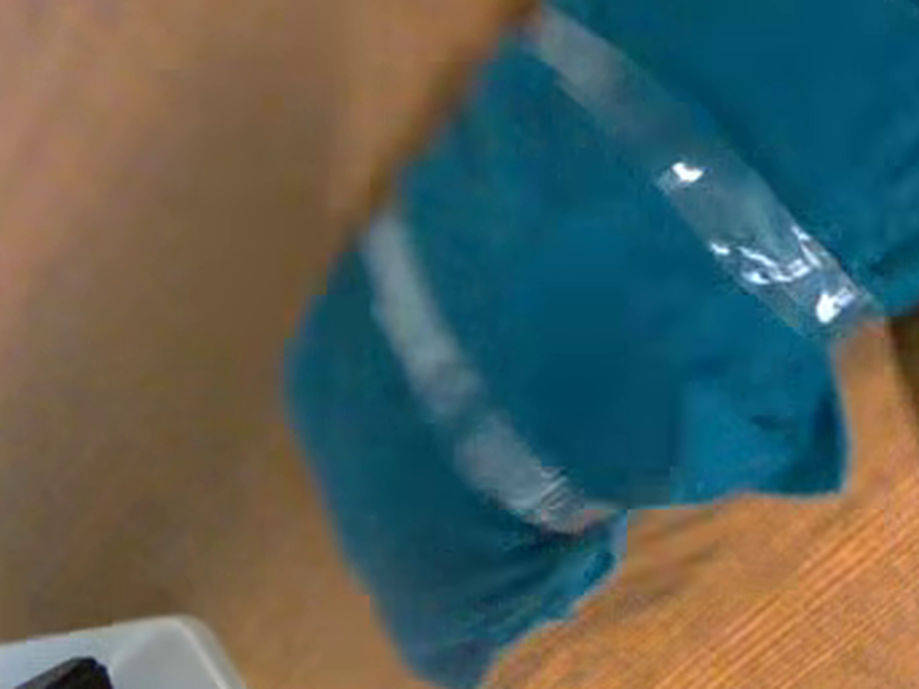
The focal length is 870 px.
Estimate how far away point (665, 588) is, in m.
0.263
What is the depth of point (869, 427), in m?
0.240
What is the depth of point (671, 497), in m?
0.194
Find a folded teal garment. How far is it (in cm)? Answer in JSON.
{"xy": [663, 312], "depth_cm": 19.3}
